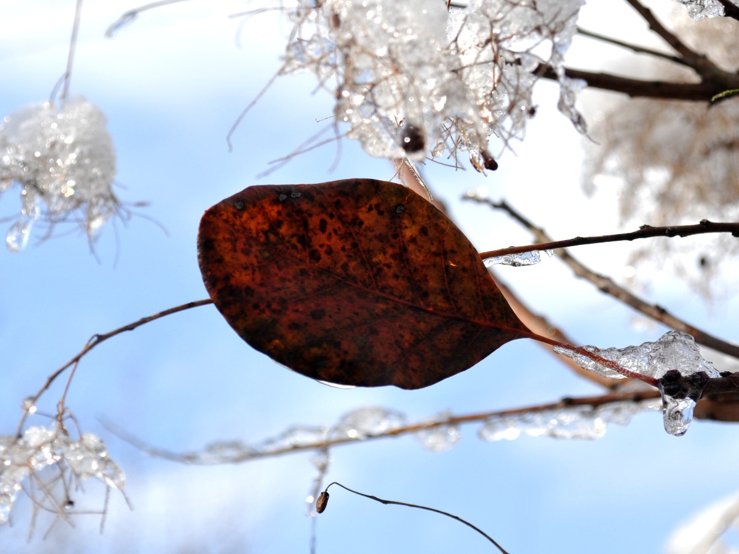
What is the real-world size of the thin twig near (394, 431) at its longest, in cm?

~10.2cm

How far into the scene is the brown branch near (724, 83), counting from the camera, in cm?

~19.7cm

